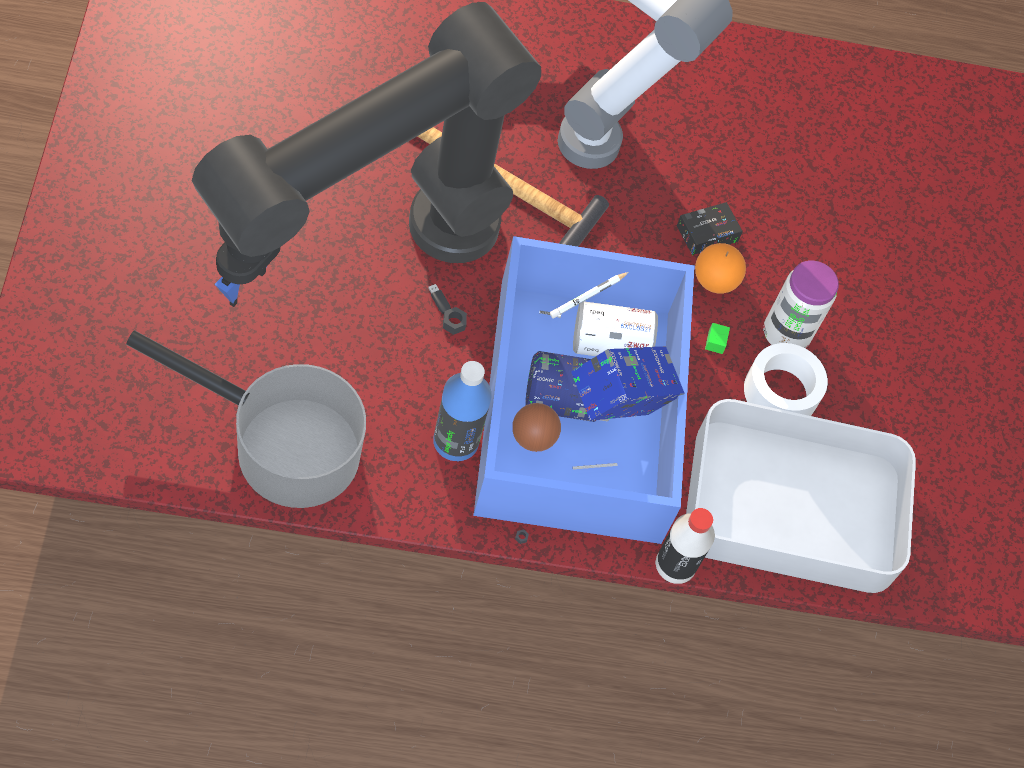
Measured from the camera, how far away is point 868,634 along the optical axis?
9.845 feet

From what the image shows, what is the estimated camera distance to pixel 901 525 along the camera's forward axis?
2.39 m

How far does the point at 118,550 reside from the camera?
2886 mm

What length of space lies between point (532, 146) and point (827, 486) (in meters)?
0.69

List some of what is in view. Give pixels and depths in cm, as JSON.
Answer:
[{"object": "bin", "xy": [804, 495], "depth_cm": 242.5}, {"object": "can", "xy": [612, 328], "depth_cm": 238.8}]

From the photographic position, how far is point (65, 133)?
8.363 feet

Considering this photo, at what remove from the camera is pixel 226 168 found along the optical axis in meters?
2.11

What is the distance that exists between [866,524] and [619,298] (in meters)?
0.48

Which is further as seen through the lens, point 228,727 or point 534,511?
point 228,727

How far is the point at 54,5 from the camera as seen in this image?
341.1cm

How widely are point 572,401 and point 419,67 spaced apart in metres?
0.50

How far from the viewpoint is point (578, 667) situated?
2898 mm

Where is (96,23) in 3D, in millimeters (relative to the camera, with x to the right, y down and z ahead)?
(-638, -554, 2654)

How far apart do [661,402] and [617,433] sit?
115mm

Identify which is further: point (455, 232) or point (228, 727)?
point (228, 727)

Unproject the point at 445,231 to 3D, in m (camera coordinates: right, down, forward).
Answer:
(-0.097, -0.222, 2.513)

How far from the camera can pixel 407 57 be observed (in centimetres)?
270.5

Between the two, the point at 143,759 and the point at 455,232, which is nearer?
the point at 455,232
